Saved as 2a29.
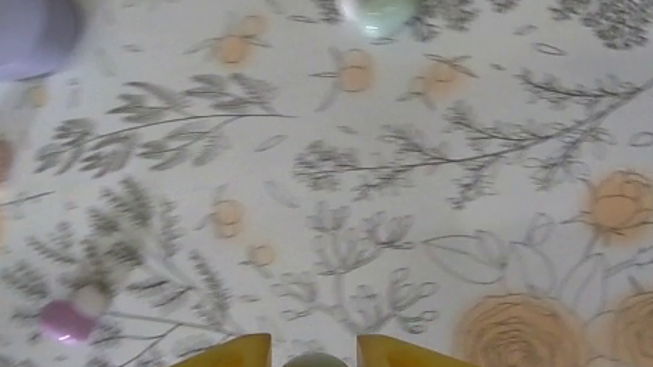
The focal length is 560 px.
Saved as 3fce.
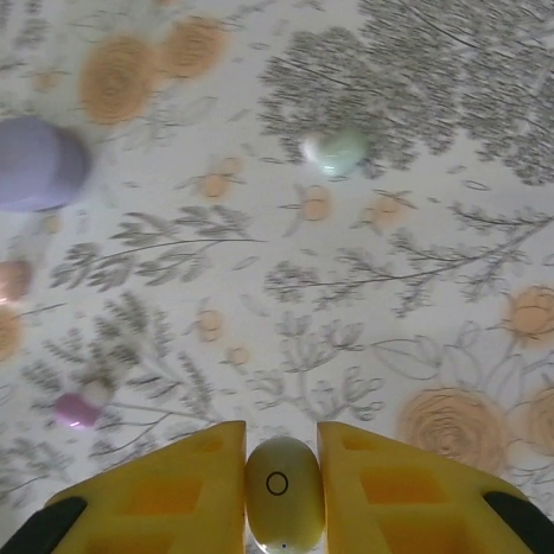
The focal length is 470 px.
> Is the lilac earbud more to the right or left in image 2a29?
Left
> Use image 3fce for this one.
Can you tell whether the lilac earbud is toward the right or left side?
Left
